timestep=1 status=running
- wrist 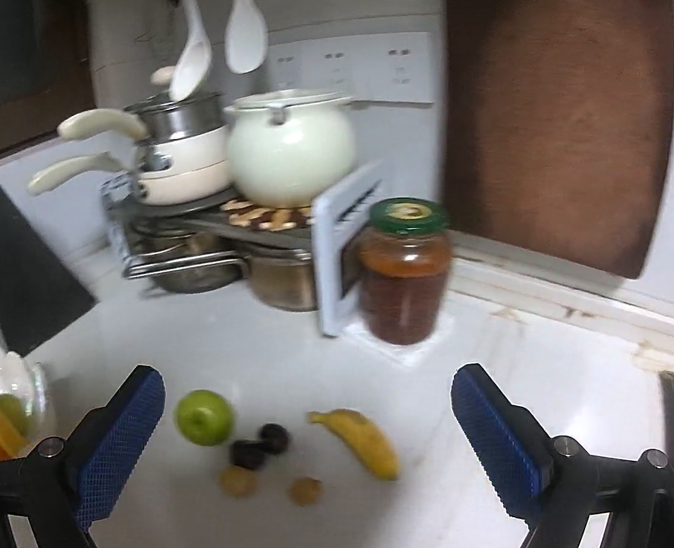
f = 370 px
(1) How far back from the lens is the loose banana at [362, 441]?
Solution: Approximately 28.0 centimetres.
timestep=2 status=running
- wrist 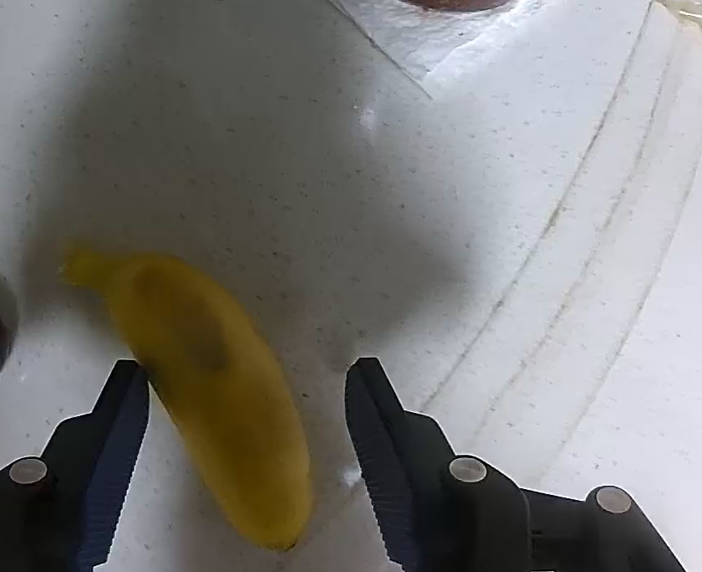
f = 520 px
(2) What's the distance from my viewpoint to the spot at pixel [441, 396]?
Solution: It's roughly 14.8 centimetres from the lens.
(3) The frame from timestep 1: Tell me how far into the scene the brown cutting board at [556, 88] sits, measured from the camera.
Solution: 29.5 centimetres or so.
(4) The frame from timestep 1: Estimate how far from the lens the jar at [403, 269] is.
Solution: 35.2 centimetres or so.
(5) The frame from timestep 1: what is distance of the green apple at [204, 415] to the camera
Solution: The green apple at [204, 415] sits about 28.0 centimetres away.
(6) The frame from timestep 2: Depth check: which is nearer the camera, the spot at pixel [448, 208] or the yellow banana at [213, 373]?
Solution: The nearer one is the yellow banana at [213, 373].
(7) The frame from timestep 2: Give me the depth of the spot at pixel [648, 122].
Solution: It's 17.3 centimetres away.
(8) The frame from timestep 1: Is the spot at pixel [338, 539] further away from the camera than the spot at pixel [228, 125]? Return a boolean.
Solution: False
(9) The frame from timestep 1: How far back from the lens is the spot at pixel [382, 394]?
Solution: The depth is 35.1 centimetres.
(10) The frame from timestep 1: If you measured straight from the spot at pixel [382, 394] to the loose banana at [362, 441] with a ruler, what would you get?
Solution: 7.7 centimetres
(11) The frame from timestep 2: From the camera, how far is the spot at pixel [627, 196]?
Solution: Close to 16.7 centimetres.
